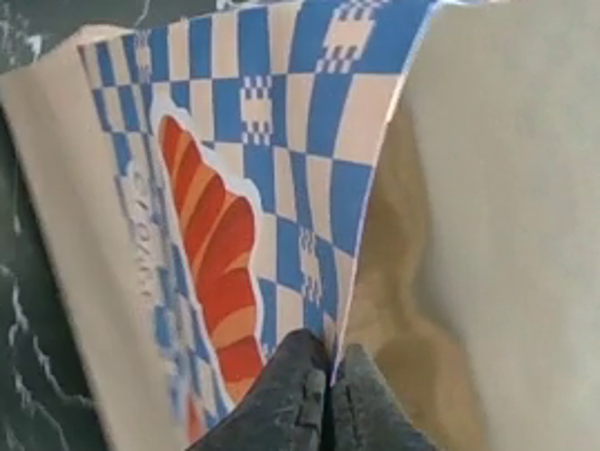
For the point at <170, 181> and the point at <81, 414>, which is farther from the camera? Answer in a sentence.
The point at <81, 414> is the more distant one.
In this picture, how far from the camera is the point at <14, 77> (centimetres)? Tell me briefly.
40.1 cm or so.
Is the point at <157, 70> at a shallower depth than the point at <155, 449>?
Yes
